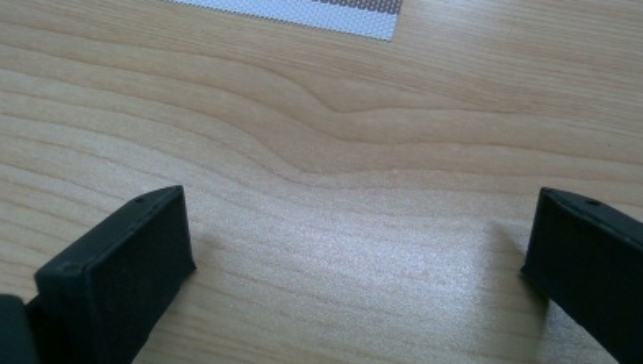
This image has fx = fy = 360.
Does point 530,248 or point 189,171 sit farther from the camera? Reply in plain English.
Point 189,171, I'd say.
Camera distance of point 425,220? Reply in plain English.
Approximately 10.4cm.
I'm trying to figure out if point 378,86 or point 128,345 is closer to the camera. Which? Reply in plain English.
Should be point 128,345.
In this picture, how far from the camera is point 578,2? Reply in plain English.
I'd say 14.5cm.
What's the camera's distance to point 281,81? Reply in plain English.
Around 12.7cm.
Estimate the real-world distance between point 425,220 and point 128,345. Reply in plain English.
I'd say 7.9cm.
